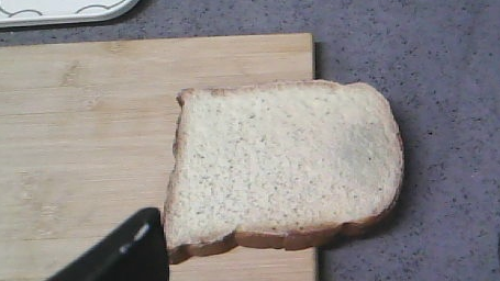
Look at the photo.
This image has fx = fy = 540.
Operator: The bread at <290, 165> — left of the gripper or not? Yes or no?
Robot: Yes
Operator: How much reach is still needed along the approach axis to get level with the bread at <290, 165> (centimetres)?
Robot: Still 19.0 cm.
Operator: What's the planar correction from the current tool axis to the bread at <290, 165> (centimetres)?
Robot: Move 2.6 cm left and 8.4 cm down.
